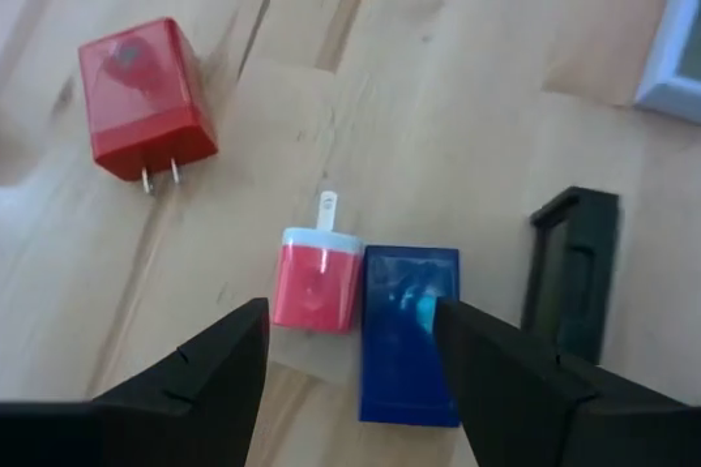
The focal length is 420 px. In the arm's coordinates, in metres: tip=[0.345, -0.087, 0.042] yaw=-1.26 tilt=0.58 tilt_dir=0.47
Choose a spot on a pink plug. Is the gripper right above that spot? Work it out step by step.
Pink plug: pixel (319, 279)
Where the gripper would land: (357, 317)
Gap right in the image ≈ -0.012 m
Gap up in the image ≈ 0.012 m
Image right, in the arm's axes = (cos(yaw), sin(yaw)) = (cos(-1.26), sin(-1.26)) = (0.306, -0.952)
Image up, in the arm's axes = (-sin(yaw), cos(yaw)) = (0.952, 0.306)
Move = gap right × image right + gap up × image up = -0.012 × (0.306, -0.952) + 0.012 × (0.952, 0.306) = (0.008, 0.015) m
Target = tip + move = (0.345, -0.087) + (0.008, 0.015) = (0.353, -0.072) m
Length of the move = √(0.008² + 0.015²) = 0.017 m
Lined up (within 0.02 m)? 0.017 < 0.02, so yes
